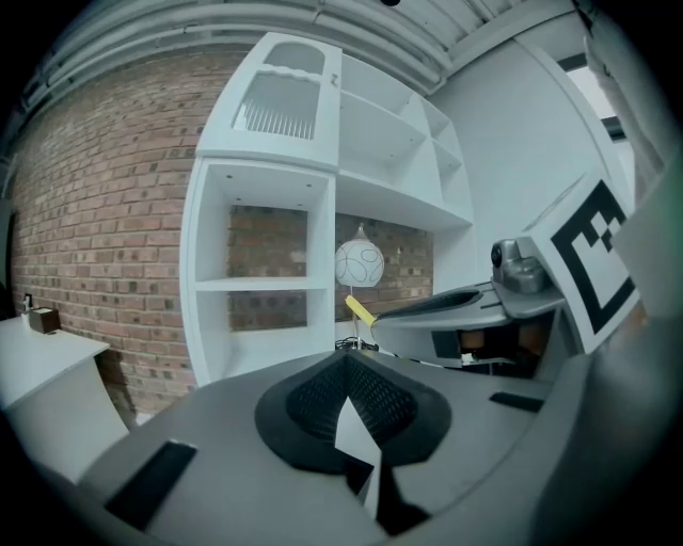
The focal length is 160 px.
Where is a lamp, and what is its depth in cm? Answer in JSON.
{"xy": [359, 260], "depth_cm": 36.4}
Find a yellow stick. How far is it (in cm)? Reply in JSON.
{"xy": [352, 302], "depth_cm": 15.7}
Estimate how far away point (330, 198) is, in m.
0.336
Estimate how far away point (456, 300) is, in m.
0.123
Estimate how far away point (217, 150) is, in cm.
21.8
